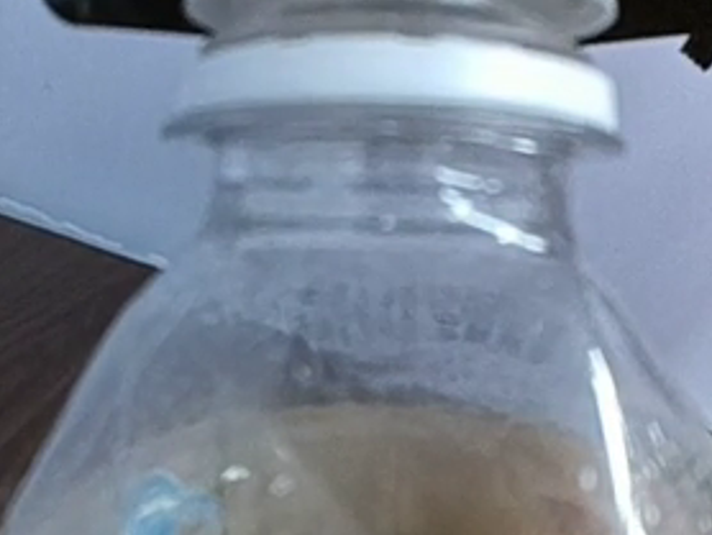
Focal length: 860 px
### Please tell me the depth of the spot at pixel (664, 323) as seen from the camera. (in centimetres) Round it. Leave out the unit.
71

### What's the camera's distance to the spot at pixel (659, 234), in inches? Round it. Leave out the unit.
27

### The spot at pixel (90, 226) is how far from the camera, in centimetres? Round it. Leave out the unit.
81

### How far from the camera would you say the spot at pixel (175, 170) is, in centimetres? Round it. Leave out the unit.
77

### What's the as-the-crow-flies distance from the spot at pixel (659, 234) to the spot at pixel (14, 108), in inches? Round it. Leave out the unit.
24

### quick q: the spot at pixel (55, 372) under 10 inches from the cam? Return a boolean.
false

